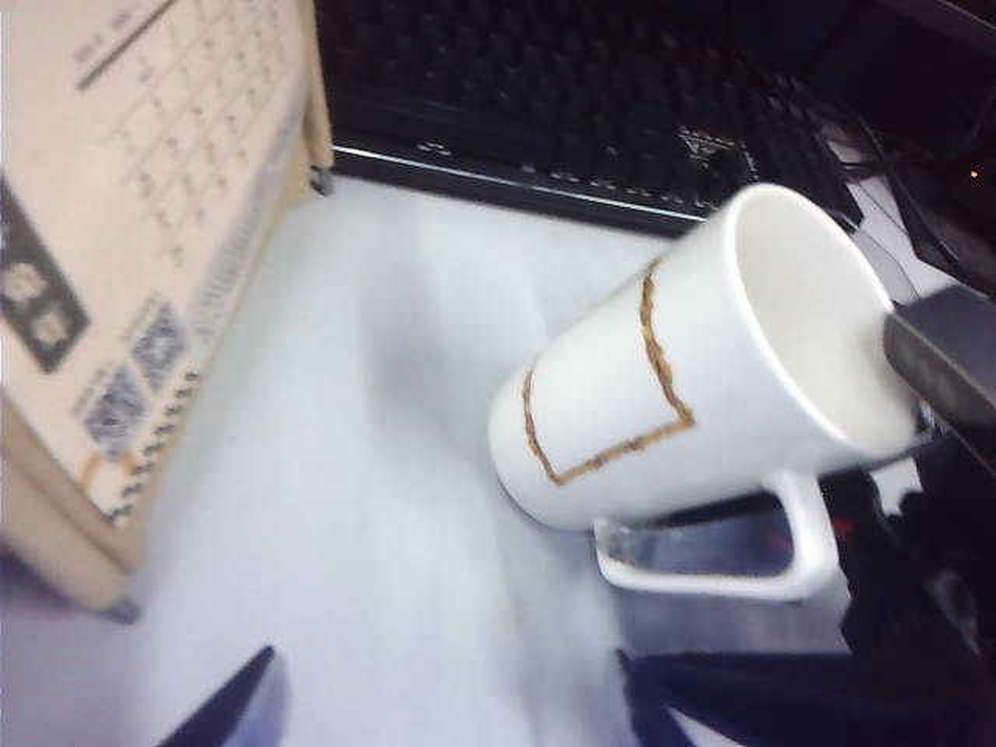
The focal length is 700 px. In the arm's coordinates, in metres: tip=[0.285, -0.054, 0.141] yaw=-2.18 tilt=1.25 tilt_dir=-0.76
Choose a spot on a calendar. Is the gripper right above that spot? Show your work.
Calendar: pixel (153, 112)
Where the gripper would land: below the image
Offset right in the image ≈ -0.073 m
Offset up in the image ≈ 0.116 m
Image right, in the arm's axes = (cos(yaw), sin(yaw)) = (cos(-2.18), sin(-2.18)) = (-0.572, -0.820)
Image up, in the arm's axes = (-sin(yaw), cos(yaw)) = (0.820, -0.572)
Move = offset right × image right + offset up × image up = -0.073 × (-0.572, -0.820) + 0.116 × (0.820, -0.572) = (0.137, -0.006) m
Goal = tip + move = (0.285, -0.054) + (0.137, -0.006) = (0.422, -0.060) m
Distance to move = √(0.137² + (-0.006)²) = 0.137 m
Lined up (within 0.02 m)? 0.137 ≥ 0.02, so no
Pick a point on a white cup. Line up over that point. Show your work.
White cup: pixel (732, 374)
Where the gripper would land: below the image
Offset right in the image ≈ 0.064 m
Offset up in the image ≈ 0.073 m
Image right, in the arm's axes = (cos(yaw), sin(yaw)) = (cos(-2.18), sin(-2.18)) = (-0.572, -0.820)
Image up, in the arm's axes = (-sin(yaw), cos(yaw)) = (0.820, -0.572)
Move = offset right × image right + offset up × image up = 0.064 × (-0.572, -0.820) + 0.073 × (0.820, -0.572) = (0.023, -0.094) m
Goal = tip + move = (0.285, -0.054) + (0.023, -0.094) = (0.308, -0.148) m
Distance to move = √(0.023² + (-0.094)²) = 0.097 m
Lined up to begin with (within 0.02 m)? 0.097 ≥ 0.02, so no
